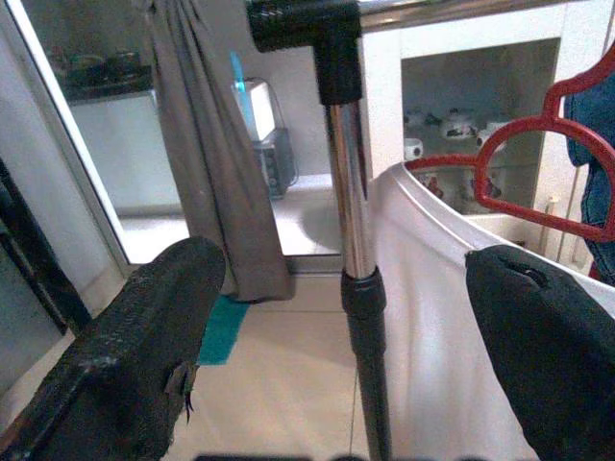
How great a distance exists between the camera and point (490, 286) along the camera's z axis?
87mm

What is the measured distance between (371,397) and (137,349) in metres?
0.306

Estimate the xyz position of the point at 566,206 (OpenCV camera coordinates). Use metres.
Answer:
(0.505, -0.045, 0.771)

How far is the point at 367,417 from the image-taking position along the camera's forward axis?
353 millimetres

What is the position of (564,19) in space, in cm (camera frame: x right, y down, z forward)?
(39.1, -32.4, 60.2)

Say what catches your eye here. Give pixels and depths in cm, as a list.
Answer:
- post [357,269]: 25.9 cm

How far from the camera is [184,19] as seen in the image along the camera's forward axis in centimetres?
90.3

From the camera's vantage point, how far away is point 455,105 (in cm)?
77.2

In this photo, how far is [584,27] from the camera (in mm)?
604

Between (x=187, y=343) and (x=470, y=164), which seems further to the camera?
(x=470, y=164)

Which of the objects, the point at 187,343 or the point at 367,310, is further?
the point at 367,310

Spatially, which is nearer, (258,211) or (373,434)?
(373,434)

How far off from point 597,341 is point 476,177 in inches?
8.22

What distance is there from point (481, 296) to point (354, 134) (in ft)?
0.467

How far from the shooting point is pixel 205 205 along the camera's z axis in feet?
3.564

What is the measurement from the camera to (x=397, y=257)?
320 millimetres

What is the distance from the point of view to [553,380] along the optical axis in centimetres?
6.8

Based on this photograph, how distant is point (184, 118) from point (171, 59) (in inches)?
5.50
